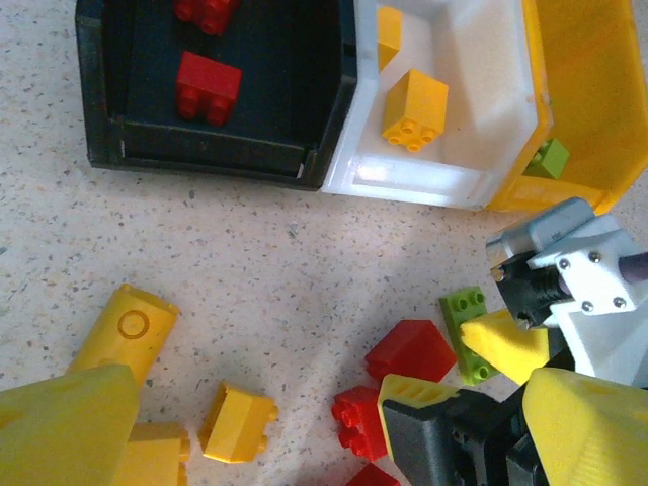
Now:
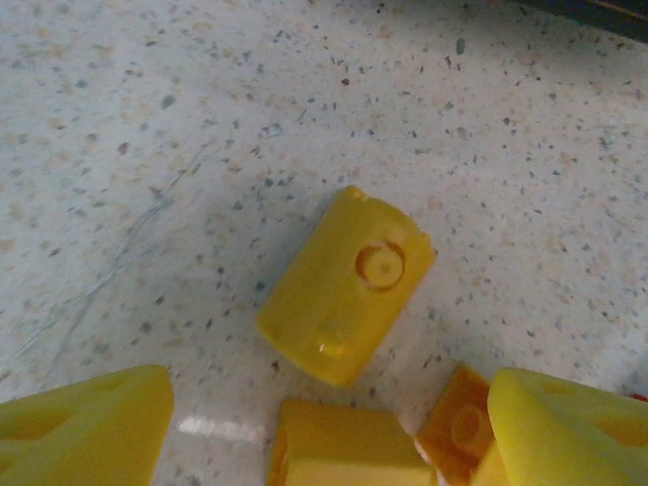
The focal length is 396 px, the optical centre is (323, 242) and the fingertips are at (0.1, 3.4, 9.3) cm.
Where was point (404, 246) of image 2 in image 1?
[144, 311]
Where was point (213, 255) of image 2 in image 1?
[39, 339]
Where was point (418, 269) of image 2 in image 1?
[160, 323]
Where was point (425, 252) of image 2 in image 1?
[163, 313]
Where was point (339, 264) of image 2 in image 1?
[108, 328]
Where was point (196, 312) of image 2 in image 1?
[29, 378]
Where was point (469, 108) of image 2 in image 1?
[202, 227]
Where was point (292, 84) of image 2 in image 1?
[86, 230]
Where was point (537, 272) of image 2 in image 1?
[263, 315]
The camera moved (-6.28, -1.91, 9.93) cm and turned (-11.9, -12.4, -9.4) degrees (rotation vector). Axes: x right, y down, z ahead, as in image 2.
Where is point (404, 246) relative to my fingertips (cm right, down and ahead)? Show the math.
In image 1: (144, 311)
Lens distortion: small
With the camera's turn undone = (144, 311) rotated by (11.9, 12.4, 9.4) degrees = (239, 205)
Parallax in x = 239 - 404 = -165 px
Pixels from centre = 239 - 323 = -84 px
Depth = (focal length * move right - pixels from centre * move ahead) / parallax = (396 * (-6.28) - (-84) * 9.93) / (-165) = (-2486.88 - (-834.12)) / (-165) = -1652.76 / (-165) = 10.0 cm
Right of the camera = (x - centre x) * depth / focal length = (404 - 323) * 10.0 / 396 = 2.0 cm
Down from the camera = (y - centre y) * depth / focal length = (246 - 242) * 10.0 / 396 = 0.1 cm
From the fingertips = (right, down, depth) - fingertips = (2.0, 0.1, 10.0) - (0.1, 3.4, 9.3) = (1.9, -3.3, 0.7) cm
Would closing now pinch that exact spot? no
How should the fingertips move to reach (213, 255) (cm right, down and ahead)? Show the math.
In image 1: (39, 339)
Lens distortion: small
With the camera's turn undone = (39, 339) rotated by (11.9, 12.4, 9.4) degrees = (152, 214)
Parallax in x = 152 - 213 = -61 px
Pixels from centre = 152 - 323 = -171 px
Depth = (focal length * move right - pixels from centre * move ahead) / parallax = (396 * (-6.28) - (-171) * 9.93) / (-61) = (-2486.88 - (-1698.03)) / (-61) = -788.85 / (-61) = 12.9 cm
Right of the camera = (x - centre x) * depth / focal length = (213 - 323) * 12.9 / 396 = -3.6 cm
Down from the camera = (y - centre y) * depth / focal length = (255 - 242) * 12.9 / 396 = 0.4 cm
From the fingertips = (right, down, depth) - fingertips = (-3.6, 0.4, 12.9) - (0.1, 3.4, 9.3) = (-3.7, -3.0, 3.6) cm
Would closing now pinch that exact spot? no
